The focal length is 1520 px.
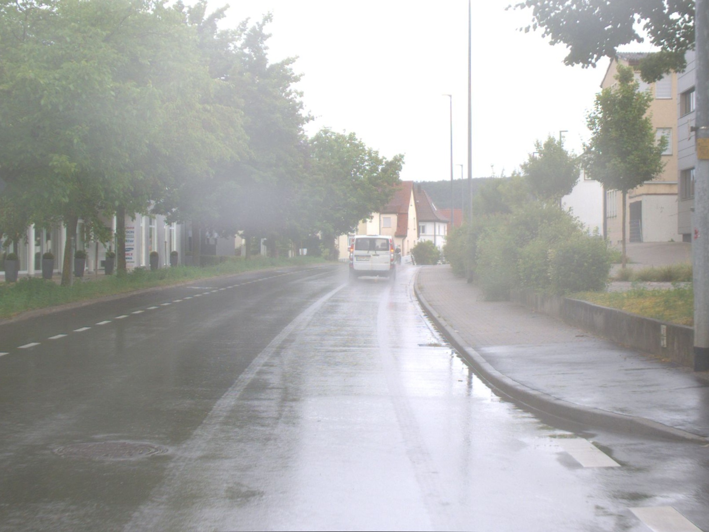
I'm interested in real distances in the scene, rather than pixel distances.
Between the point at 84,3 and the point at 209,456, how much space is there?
20.9 meters

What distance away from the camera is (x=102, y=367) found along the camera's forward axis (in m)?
42.5

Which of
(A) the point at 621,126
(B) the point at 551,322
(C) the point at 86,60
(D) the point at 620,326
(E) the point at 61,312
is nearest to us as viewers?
(D) the point at 620,326

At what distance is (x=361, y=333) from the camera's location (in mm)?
59979

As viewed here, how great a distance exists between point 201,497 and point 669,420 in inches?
175

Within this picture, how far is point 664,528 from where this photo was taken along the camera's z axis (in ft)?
27.5

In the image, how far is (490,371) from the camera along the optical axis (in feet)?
58.9

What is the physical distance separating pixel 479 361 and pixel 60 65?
13031 millimetres

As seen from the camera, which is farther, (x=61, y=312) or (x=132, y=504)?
(x=61, y=312)

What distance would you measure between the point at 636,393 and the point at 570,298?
12.4 m

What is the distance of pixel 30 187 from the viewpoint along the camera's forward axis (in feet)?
110

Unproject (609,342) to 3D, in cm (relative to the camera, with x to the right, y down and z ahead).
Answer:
(350, 103, 2084)

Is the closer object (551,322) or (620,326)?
(620,326)

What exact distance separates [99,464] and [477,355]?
1063 centimetres

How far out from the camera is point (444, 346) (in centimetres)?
2280

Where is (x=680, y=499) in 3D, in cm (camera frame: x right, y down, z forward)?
(195, 139, 914)

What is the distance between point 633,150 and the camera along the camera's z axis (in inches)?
1480

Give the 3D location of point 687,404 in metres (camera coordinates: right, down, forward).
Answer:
(2.81, 1.17, 12.88)

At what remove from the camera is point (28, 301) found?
93.3 feet

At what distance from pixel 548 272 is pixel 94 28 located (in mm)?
10108

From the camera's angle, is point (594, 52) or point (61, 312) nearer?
point (594, 52)

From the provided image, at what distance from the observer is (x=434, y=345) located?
22811 millimetres

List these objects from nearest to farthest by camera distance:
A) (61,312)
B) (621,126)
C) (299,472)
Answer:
(299,472) < (61,312) < (621,126)
